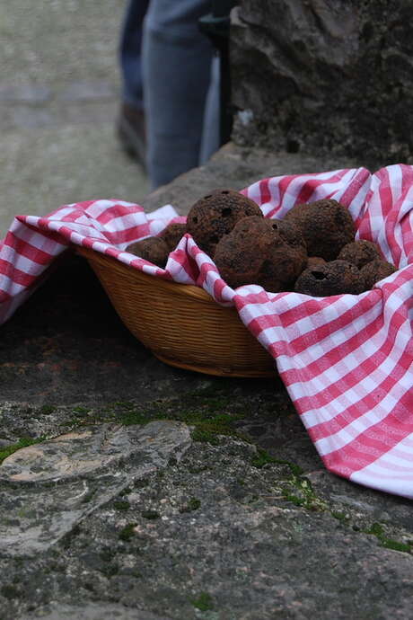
point-to-point distance the wicker basket @ (181,323)–the truffle @ (261,254) (centimetres): 8.2
the wicker basket @ (181,323) z distance from camera (centimetres): 102.7
the pile of truffle @ (275,246) estimated length (centimetres): 19.6
the truffle @ (261,254) width estimate (centimetres): 5.4
